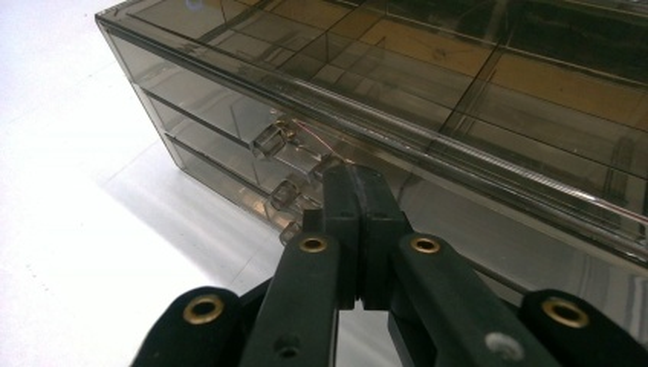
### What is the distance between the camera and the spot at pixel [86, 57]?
12.6 in

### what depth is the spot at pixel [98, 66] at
12.2 in

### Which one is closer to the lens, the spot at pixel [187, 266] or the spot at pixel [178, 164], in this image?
the spot at pixel [187, 266]

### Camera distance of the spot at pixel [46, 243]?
7.8 in

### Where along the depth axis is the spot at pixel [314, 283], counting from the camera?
2.4 in

